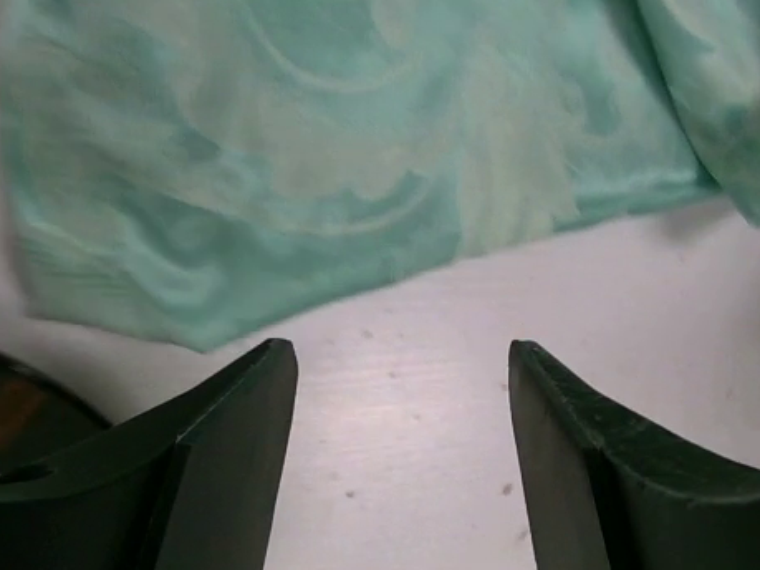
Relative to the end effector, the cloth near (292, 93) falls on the left.
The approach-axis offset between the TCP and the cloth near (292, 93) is 8.7 cm.
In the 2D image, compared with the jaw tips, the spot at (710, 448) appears lower.
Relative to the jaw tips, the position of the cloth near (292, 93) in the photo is higher.
